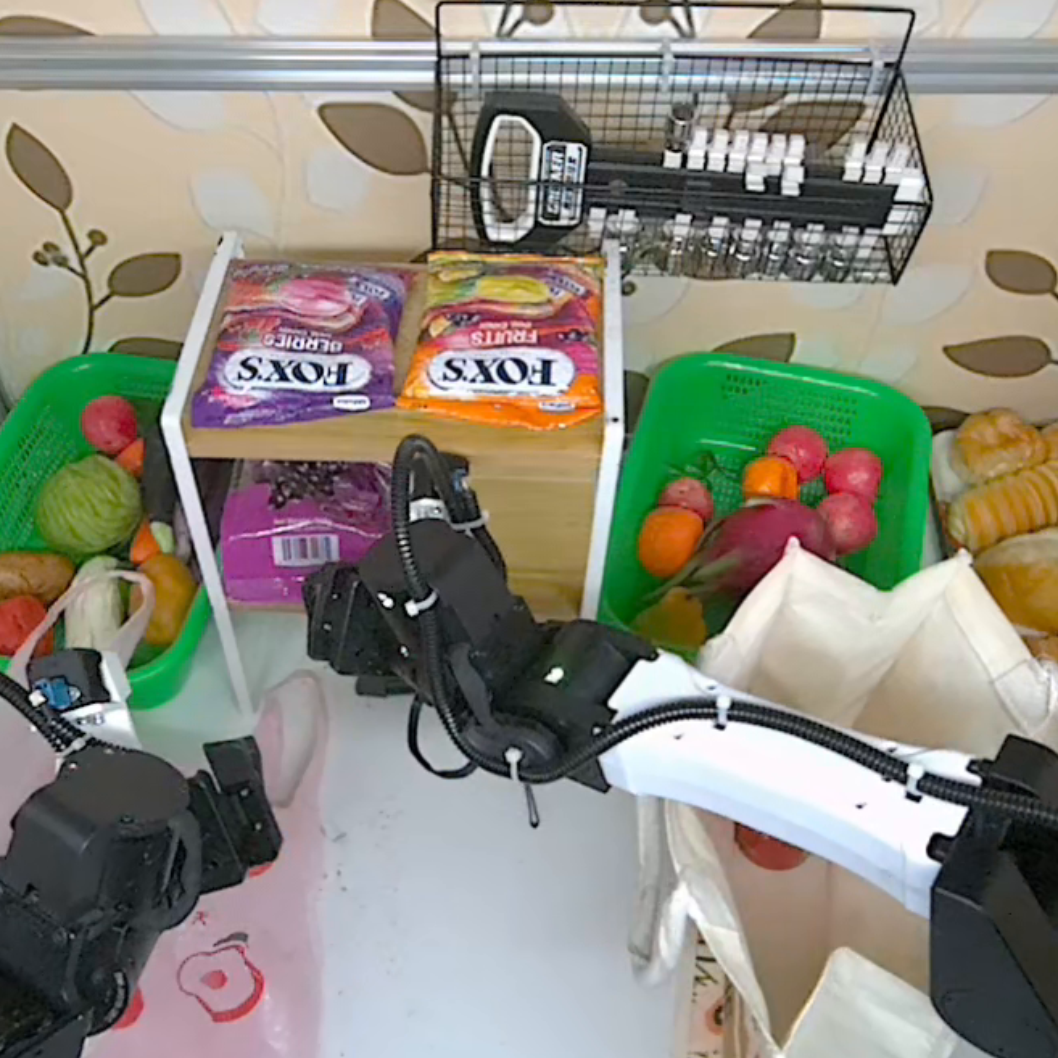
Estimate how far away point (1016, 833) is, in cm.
54.8
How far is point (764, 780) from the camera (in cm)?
56.5
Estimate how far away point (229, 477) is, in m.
0.888
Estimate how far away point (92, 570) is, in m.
1.074
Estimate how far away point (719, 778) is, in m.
0.572
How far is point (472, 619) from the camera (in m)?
0.628
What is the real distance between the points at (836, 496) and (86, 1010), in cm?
82.2
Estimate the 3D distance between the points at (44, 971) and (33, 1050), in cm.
3.6
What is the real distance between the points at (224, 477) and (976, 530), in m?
0.690
